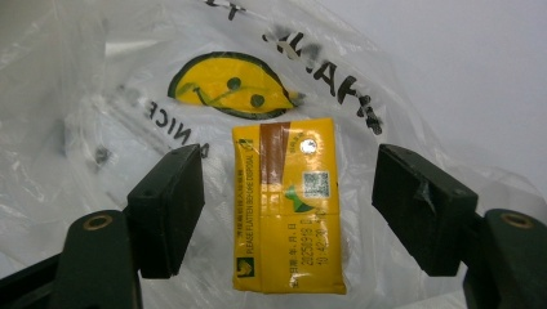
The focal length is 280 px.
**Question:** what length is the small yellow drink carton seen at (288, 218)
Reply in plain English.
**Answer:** Along its longest axis, the small yellow drink carton seen at (288, 218) measures 2.5 inches.

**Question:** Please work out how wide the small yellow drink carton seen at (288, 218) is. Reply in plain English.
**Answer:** For the small yellow drink carton seen at (288, 218), the width is 1.5 inches.

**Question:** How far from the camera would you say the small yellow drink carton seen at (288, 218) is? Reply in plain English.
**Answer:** The z-distance from the camera to the small yellow drink carton seen at (288, 218) is 4.1 inches.

